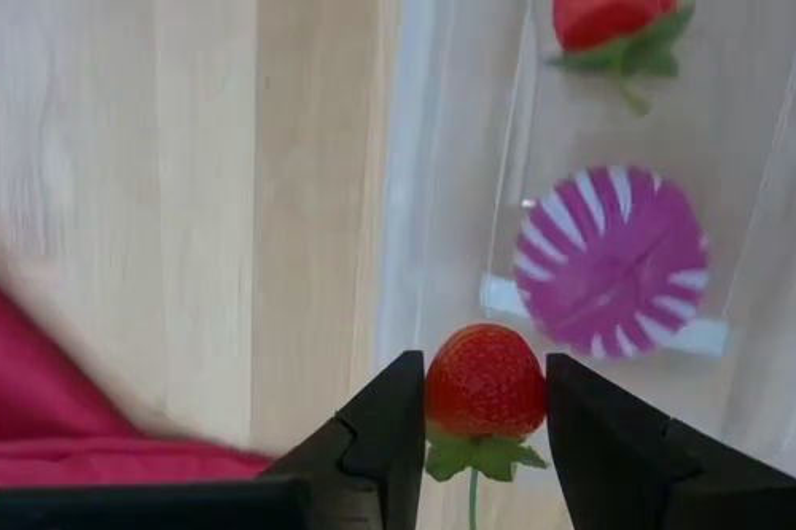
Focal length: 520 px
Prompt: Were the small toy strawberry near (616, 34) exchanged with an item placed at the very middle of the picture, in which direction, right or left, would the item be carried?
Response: right

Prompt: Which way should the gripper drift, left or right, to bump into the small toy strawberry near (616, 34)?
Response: right

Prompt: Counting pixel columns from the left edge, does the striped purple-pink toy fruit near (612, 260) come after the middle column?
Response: yes

